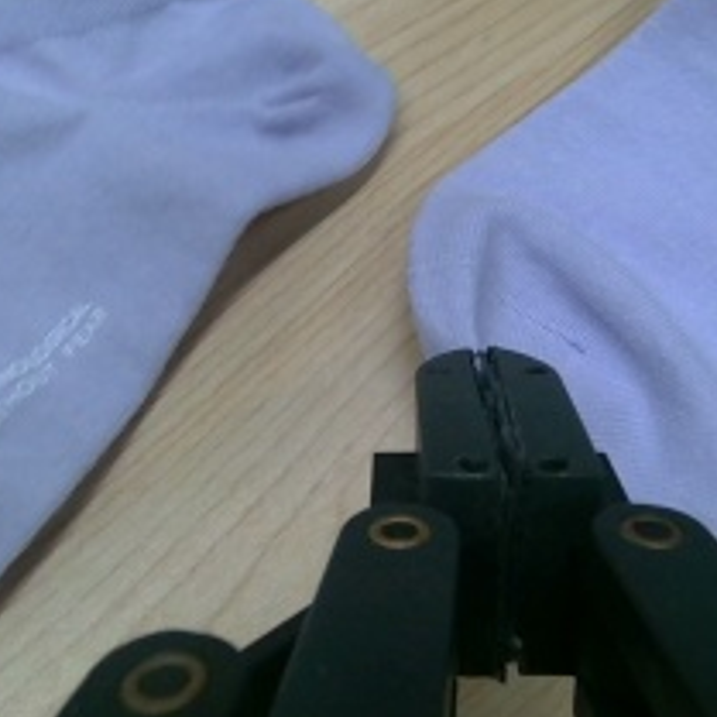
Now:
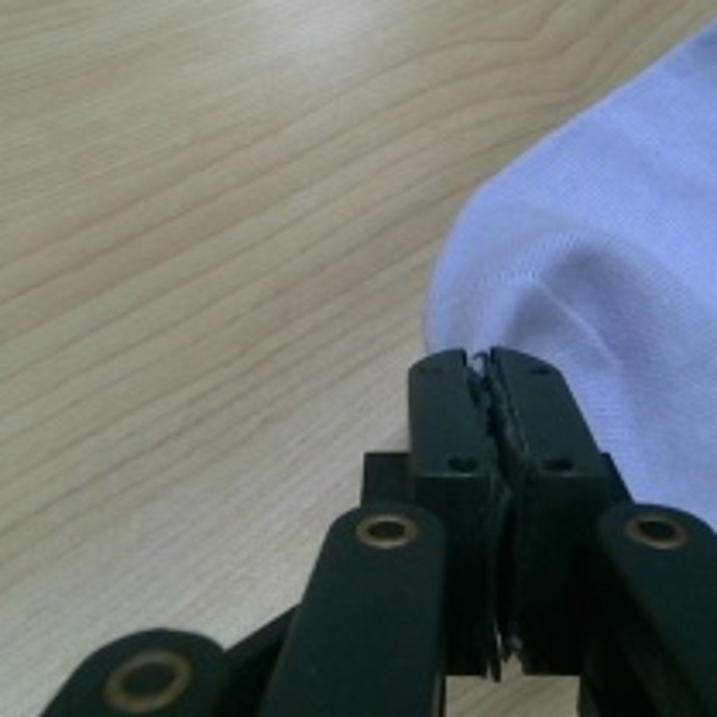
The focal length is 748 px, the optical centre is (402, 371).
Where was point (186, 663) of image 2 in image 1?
on the gripper
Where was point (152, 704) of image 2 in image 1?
on the gripper
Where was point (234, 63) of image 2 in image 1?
out of view
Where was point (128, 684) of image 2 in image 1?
on the gripper
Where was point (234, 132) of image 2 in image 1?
out of view
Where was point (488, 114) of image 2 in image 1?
out of view
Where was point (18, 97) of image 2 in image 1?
out of view
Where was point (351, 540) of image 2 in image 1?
on the gripper
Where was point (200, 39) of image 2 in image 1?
out of view
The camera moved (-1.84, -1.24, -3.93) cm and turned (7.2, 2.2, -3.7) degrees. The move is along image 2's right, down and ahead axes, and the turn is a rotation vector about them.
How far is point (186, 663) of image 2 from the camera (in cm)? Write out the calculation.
Same point in image 1: it moves with the camera, so can't triangulate
Estimated depth ≈ 5.9 cm
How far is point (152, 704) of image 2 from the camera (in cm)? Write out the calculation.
Same point in image 1: it moves with the camera, so can't triangulate
Estimated depth ≈ 5.5 cm
